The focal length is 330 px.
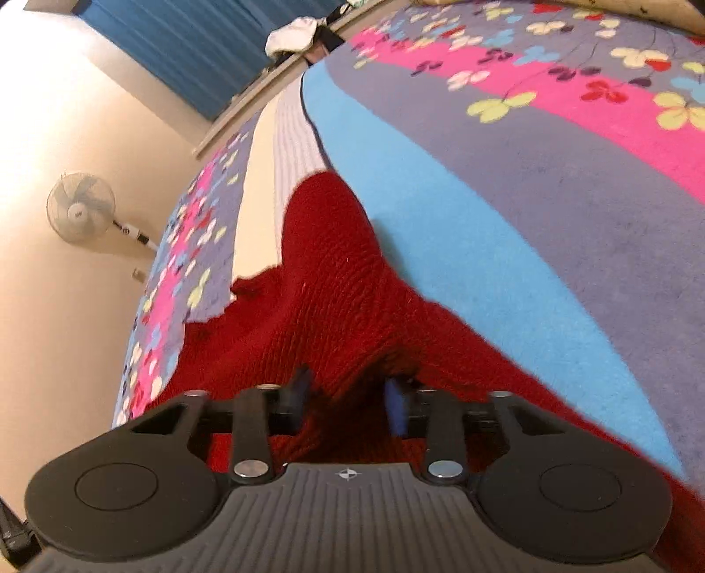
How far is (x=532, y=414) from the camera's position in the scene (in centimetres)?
7.3

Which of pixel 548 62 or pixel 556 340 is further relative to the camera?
pixel 548 62

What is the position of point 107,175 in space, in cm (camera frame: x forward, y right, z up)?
(154.7, -150.2, 73.7)

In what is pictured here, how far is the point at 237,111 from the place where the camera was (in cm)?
161.1

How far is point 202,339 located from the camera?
1.212ft

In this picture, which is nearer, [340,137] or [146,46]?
[340,137]

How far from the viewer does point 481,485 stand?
5.0 cm

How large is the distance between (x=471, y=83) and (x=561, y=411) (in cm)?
40.5

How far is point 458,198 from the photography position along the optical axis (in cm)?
25.6

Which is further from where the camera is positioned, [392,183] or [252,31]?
[252,31]

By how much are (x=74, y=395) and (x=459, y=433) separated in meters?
1.68

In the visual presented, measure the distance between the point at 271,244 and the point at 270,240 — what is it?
1.1cm

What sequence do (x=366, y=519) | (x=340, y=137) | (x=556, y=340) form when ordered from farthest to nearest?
(x=340, y=137), (x=556, y=340), (x=366, y=519)

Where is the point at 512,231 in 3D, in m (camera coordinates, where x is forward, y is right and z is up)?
(0.206, 0.113, 0.044)

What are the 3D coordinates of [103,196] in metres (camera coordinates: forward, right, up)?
(1.416, -1.375, 0.547)

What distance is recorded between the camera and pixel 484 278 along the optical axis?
20.3 cm

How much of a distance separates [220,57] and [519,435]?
8.718 feet

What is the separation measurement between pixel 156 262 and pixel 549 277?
103.5cm

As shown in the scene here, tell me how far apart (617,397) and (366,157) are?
37.3 cm

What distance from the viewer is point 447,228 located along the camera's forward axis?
0.25m

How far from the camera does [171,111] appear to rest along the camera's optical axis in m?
1.67

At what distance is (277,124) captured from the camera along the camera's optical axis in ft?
2.69

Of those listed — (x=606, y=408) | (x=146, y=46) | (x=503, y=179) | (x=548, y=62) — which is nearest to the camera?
(x=606, y=408)
